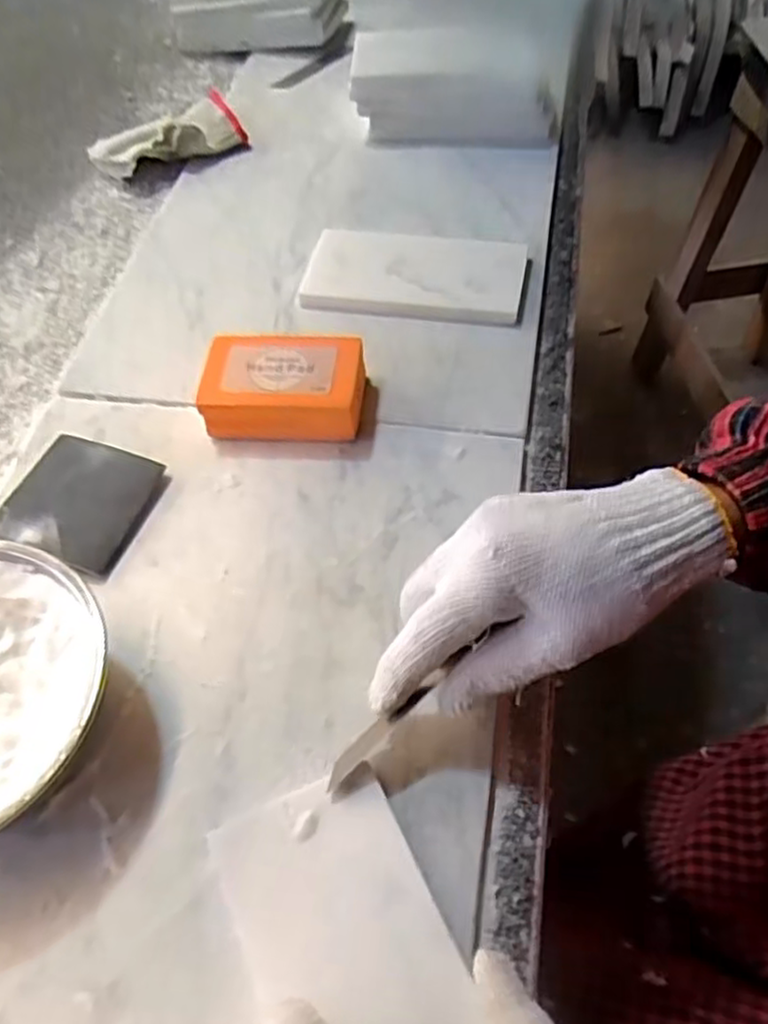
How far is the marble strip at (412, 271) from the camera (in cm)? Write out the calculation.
Endpoints: (305, 268), (525, 286)
Real size: about 15.3 cm
Size in the image = sqrt((525 - 305)^2 + (286 - 268)^2) = 221 px
Focal length: about 710 px
Distance from the camera = focal length * real size / size in the image = 710 * 15.3 / 221 = 49.2 cm
